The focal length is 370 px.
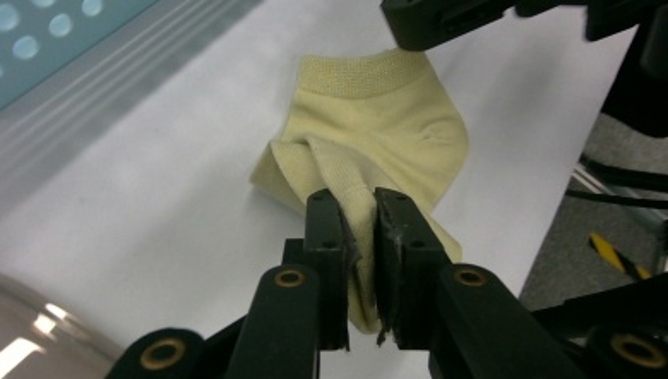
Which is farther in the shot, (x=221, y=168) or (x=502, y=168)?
(x=502, y=168)

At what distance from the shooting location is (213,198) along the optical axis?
0.16 m

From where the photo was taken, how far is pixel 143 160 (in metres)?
0.15

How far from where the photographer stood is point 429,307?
7.0cm

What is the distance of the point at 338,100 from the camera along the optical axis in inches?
7.16

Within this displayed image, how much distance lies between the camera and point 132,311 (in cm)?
13.6

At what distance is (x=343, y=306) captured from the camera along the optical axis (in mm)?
74

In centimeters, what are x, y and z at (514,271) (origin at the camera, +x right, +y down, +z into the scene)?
(9.0, 4.1, 18.5)

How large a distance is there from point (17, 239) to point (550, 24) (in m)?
0.31

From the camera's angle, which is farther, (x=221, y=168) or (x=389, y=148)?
(x=389, y=148)

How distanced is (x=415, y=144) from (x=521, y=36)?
119 millimetres

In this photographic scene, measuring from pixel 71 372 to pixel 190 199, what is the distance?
0.238 ft

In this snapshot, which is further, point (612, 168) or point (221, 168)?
point (612, 168)

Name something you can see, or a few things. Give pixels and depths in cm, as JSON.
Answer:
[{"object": "yellow sock", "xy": [375, 122], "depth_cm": 18.4}]

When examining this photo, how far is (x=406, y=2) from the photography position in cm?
12.7

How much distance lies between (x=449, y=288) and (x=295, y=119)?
0.13m

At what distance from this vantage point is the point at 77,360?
125mm

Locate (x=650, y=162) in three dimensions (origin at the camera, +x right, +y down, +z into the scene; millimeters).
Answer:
(946, -82, 1122)
